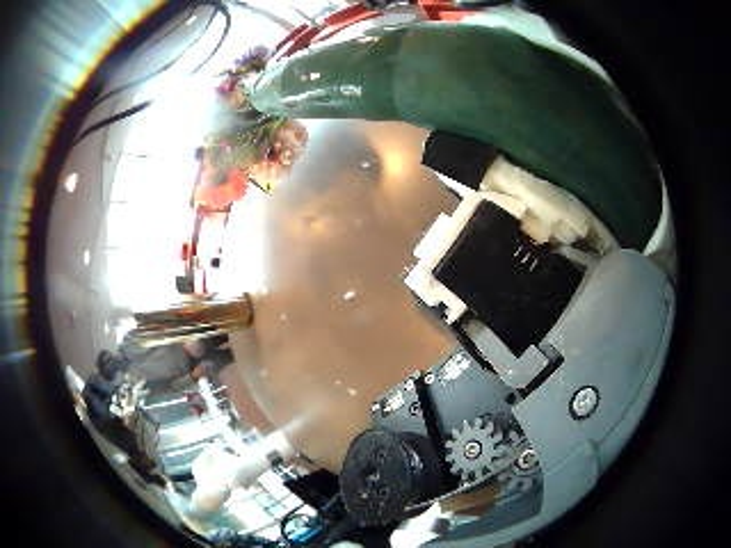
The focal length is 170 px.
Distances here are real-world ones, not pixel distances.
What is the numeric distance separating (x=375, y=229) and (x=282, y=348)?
0.287 meters

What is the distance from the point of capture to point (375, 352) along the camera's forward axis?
203 mm

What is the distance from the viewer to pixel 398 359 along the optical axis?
7.41 inches

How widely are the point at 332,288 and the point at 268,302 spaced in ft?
0.590

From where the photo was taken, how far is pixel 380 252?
0.202m

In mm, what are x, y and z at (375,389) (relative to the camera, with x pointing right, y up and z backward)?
(21, -160, -202)

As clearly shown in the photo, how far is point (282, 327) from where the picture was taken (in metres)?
0.303

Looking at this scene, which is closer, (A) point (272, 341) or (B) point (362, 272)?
(B) point (362, 272)

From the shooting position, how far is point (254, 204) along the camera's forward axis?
14.69 inches

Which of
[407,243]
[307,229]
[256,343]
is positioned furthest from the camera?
[256,343]

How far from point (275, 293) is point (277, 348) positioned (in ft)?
0.379

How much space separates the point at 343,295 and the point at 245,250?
1.078 ft

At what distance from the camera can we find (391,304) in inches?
7.66

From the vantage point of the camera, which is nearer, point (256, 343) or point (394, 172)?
point (394, 172)

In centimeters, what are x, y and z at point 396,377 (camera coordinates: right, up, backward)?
(4.4, -13.3, -18.9)

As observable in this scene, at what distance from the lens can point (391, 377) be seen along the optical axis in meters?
0.192

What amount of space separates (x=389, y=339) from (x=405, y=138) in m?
0.252

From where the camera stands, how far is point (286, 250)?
294 mm

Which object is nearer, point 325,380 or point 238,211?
point 325,380

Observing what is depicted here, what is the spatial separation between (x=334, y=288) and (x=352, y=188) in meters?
0.141

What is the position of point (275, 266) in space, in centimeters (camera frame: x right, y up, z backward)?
(-16.5, 0.8, -31.3)

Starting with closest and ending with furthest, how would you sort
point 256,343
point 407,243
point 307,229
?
point 407,243
point 307,229
point 256,343

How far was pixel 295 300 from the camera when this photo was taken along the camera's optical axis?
0.921ft
